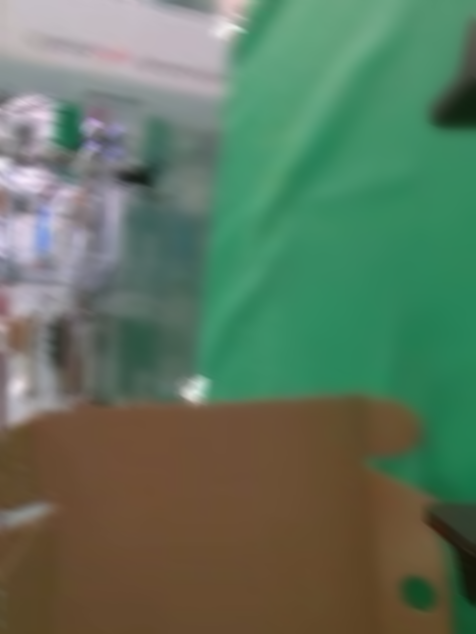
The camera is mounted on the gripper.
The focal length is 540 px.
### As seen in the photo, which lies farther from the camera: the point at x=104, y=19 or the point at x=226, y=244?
The point at x=104, y=19.

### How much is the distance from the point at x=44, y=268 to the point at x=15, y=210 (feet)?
About 1.6 feet.

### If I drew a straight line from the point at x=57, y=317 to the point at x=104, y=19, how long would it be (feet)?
About 10.9 feet.

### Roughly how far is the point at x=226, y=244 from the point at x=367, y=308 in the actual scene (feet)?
About 0.9 feet.

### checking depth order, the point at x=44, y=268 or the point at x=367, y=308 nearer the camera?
The point at x=367, y=308.

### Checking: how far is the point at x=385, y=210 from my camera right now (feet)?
About 1.4 feet.

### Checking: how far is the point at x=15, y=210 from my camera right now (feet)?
About 13.4 feet.

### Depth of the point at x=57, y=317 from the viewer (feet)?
About 14.0 feet.

